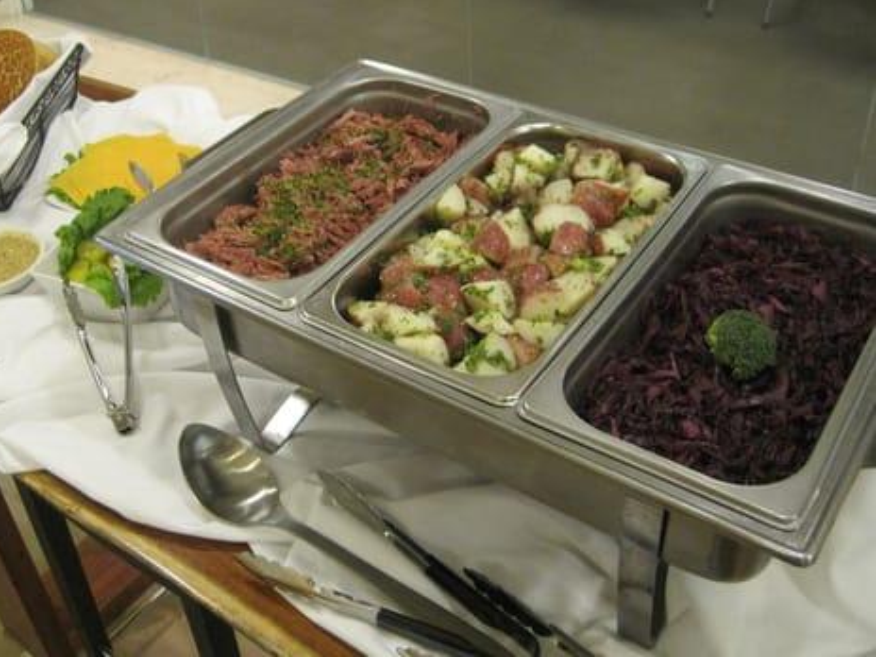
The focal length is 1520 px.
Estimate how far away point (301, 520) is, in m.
1.21
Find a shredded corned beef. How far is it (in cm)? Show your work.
Pixel: (325, 195)
Endpoints: (216, 263), (437, 127)
Apparent span = sqrt((437 - 216)**2 + (263 - 127)**2) = 259 px
Actual span ~ 22.4 cm
Depth = focal length * actual span / apparent span = 1520 * 22.4 / 259 = 131.5 cm
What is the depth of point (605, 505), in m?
1.05
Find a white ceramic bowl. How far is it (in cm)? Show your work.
Pixel: (87, 295)
Endpoints: (34, 274), (153, 318)
Apparent span = sqrt((153 - 34)**2 + (318 - 274)**2) = 127 px
Actual span ~ 11.6 cm
Depth = focal length * actual span / apparent span = 1520 * 11.6 / 127 = 138.8 cm
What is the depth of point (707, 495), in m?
1.00
